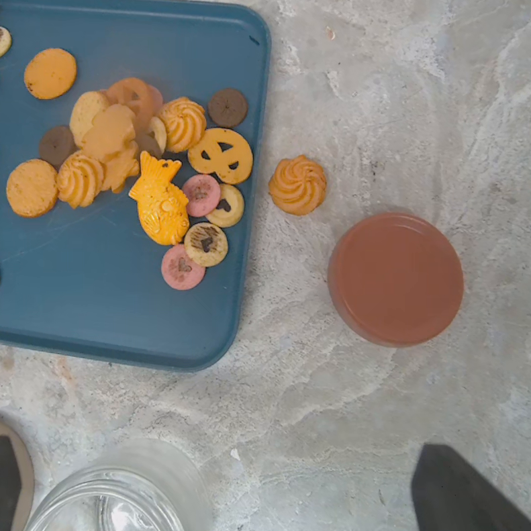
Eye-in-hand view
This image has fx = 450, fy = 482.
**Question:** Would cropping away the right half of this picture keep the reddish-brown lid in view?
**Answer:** no

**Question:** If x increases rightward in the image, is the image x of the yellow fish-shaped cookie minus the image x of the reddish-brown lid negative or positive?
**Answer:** negative

